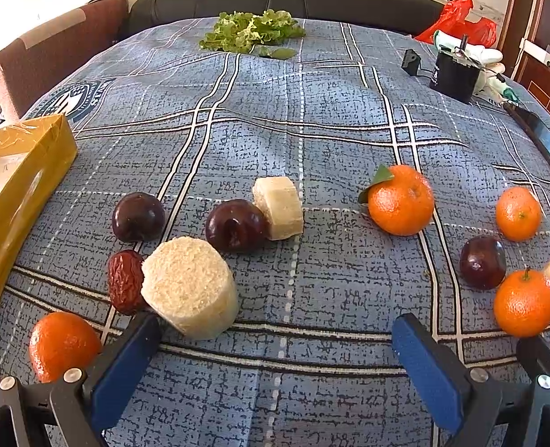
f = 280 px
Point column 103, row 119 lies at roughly 22.5 centimetres from the camera.
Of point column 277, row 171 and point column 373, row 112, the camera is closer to point column 277, row 171.
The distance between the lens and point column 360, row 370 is 9.6 centimetres.
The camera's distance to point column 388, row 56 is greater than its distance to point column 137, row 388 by 24.2 centimetres.
